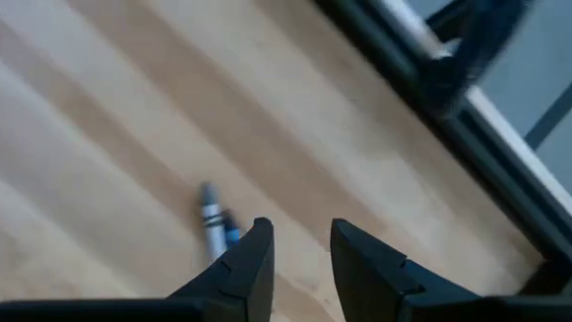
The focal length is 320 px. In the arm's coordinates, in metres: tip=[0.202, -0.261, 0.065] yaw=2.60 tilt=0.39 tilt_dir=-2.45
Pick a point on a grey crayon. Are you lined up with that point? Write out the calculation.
Grey crayon: at (214, 223)
Going straight down, the gripper lands at: (278, 211)
Offset right in the picture ~ -0.035 m
Offset up in the picture ~ -0.005 m
Picture right, in the arm's axes = (cos(yaw), sin(yaw)) = (cos(2.60), sin(2.60)) = (-0.857, 0.516)
Picture up, in the arm's axes = (-sin(yaw), cos(yaw)) = (-0.516, -0.857)
Move = offset right * picture right + offset up * picture up = -0.035 * (-0.857, 0.516) + (-0.005) * (-0.516, -0.857) = (0.033, -0.014) m
Goal = tip + move = (0.202, -0.261) + (0.033, -0.014) = (0.235, -0.275) m
Distance to move = sqrt(0.033**2 + (-0.014)**2) = 0.036 m
Lined up (within 0.02 m)? 0.036 >= 0.02, so no
